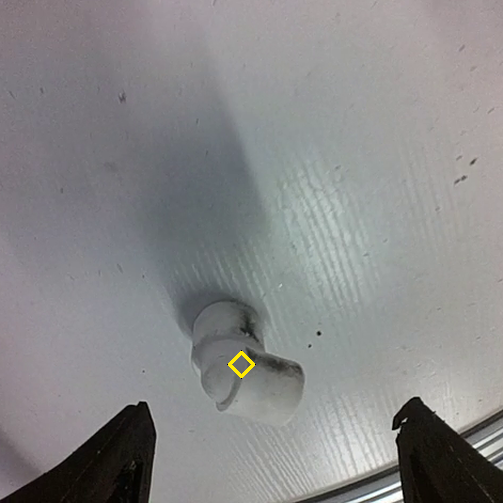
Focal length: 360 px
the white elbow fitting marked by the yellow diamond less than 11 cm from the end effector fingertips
Yes.

